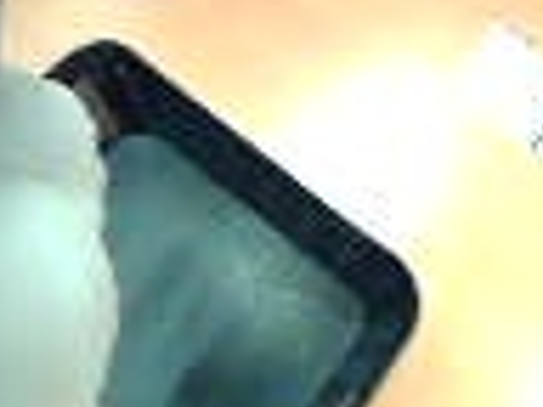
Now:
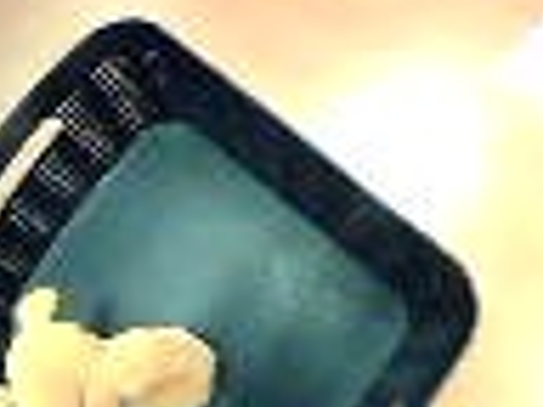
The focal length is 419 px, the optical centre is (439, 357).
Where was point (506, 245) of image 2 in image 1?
[459, 246]
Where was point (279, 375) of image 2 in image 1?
[240, 371]
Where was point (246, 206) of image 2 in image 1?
[209, 212]
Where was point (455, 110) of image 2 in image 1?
[408, 117]
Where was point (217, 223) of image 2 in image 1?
[183, 228]
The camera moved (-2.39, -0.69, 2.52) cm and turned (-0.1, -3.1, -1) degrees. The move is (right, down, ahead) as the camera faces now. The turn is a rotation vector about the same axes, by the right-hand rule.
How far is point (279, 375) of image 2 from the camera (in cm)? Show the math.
Same point in image 1: (240, 371)
Lens distortion: too large to triangulate
Depth ≈ 37.1 cm
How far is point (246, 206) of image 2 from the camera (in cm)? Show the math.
Same point in image 1: (209, 212)
Lens distortion: too large to triangulate
Depth ≈ 35.9 cm
